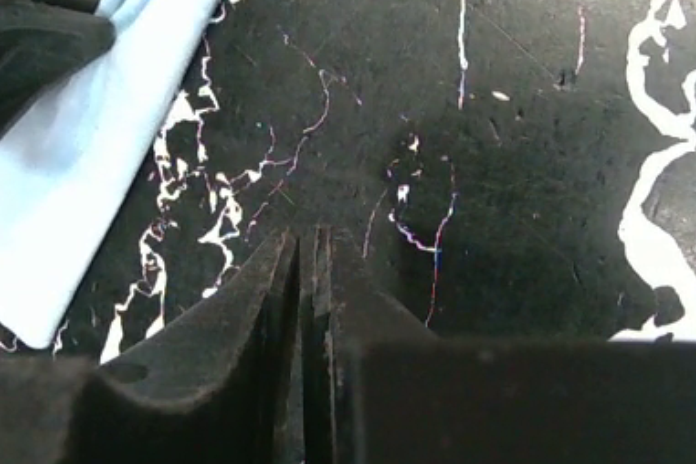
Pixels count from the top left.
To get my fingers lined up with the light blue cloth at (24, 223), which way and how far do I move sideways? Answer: Left 0.095 meters
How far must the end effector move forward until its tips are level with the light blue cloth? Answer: 0.052 meters
